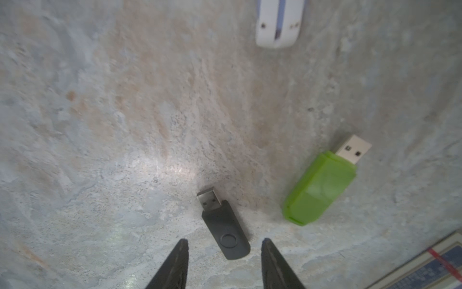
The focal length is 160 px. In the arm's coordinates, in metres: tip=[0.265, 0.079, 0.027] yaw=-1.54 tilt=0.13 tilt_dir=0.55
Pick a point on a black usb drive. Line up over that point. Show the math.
Black usb drive: pixel (226, 231)
Going straight down, the gripper lands at: (226, 228)
Error right in the image ≈ 0.000 m
Error up in the image ≈ -0.003 m
Image right, in the arm's axes = (cos(yaw), sin(yaw)) = (cos(-1.54), sin(-1.54)) = (0.031, -1.000)
Image up, in the arm's axes = (-sin(yaw), cos(yaw)) = (1.000, 0.031)
Move = error right · image right + error up · image up = 0.000 · (0.031, -1.000) + (-0.003) · (1.000, 0.031) = (-0.003, 0.000) m
Goal = tip + move = (0.265, 0.079) + (-0.003, 0.000) = (0.262, 0.079) m
Distance to move = √((-0.003)² + 0.000²) = 0.003 m
Lined up before the move (within 0.02 m)? 0.003 < 0.02, so yes
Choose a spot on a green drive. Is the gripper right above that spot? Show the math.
Green drive: pixel (320, 190)
Going straight down, the gripper lands at: (226, 228)
Error right in the image ≈ 0.052 m
Error up in the image ≈ 0.031 m
Image right, in the arm's axes = (cos(yaw), sin(yaw)) = (cos(-1.54), sin(-1.54)) = (0.031, -1.000)
Image up, in the arm's axes = (-sin(yaw), cos(yaw)) = (1.000, 0.031)
Move = error right · image right + error up · image up = 0.052 · (0.031, -1.000) + 0.031 · (1.000, 0.031) = (0.033, -0.051) m
Goal = tip + move = (0.265, 0.079) + (0.033, -0.051) = (0.298, 0.028) m
Distance to move = √(0.033² + (-0.051)²) = 0.061 m
Lined up (within 0.02 m)? 0.061 ≥ 0.02, so no
